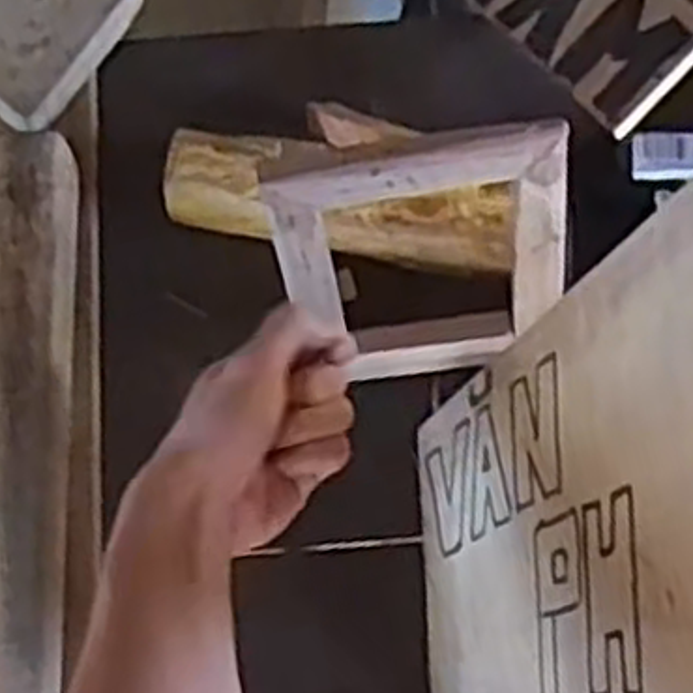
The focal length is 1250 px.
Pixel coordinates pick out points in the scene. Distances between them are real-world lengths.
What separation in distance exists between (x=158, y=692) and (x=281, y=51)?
50.5 cm

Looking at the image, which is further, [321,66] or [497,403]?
[321,66]

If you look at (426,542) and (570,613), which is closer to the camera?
(570,613)

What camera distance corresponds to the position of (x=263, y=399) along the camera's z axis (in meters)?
0.58

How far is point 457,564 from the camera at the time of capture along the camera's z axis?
62.6cm

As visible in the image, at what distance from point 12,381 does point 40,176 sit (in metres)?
0.12

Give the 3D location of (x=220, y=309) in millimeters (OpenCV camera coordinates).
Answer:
(-72, -20, 722)

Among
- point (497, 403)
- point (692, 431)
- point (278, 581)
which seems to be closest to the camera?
point (692, 431)

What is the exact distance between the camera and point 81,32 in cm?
74.7

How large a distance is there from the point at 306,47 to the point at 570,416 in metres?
0.41

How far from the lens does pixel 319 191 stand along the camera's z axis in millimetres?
594

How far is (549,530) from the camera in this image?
0.52 m

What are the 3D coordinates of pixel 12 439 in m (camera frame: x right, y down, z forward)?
(-0.173, 0.048, 0.648)

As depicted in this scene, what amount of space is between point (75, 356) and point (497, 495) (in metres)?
0.26

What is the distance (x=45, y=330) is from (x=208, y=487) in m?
0.17

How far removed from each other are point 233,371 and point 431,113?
25.7 cm

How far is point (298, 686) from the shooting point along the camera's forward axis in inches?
25.64

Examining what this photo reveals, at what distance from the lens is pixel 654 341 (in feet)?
1.44

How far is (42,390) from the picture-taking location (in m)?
0.66

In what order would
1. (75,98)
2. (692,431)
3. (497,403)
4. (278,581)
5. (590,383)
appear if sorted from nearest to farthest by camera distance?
(692,431)
(590,383)
(497,403)
(278,581)
(75,98)

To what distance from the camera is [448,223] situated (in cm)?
70.4

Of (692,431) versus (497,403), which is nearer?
(692,431)

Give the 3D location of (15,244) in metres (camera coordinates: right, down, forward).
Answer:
(-0.177, -0.054, 0.680)
